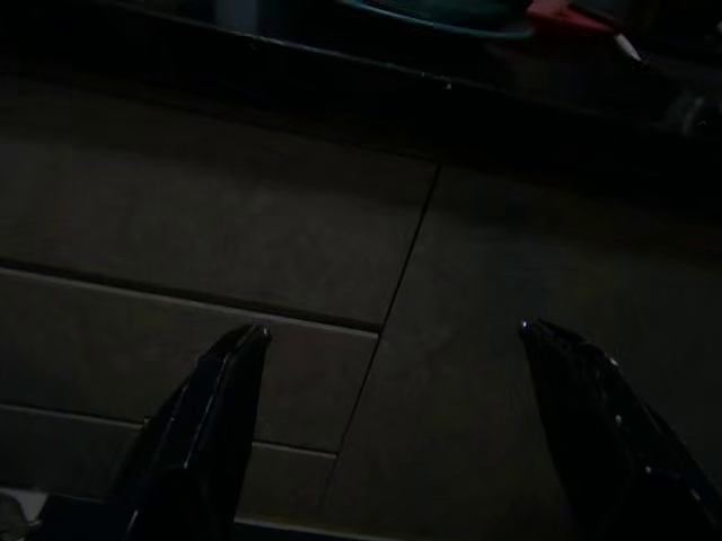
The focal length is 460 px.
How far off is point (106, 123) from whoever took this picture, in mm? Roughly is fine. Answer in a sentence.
Point (106, 123) has a depth from the camera of 294 millimeters.
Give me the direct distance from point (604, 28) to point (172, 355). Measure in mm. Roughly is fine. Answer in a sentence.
The estimated distance from point (172, 355) to point (604, 28) is 523 millimeters.
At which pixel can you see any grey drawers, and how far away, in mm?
(169, 327), 420 millimeters
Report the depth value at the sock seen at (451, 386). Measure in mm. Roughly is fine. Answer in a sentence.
I'd need a view that shows the sock, and this one doesn't.
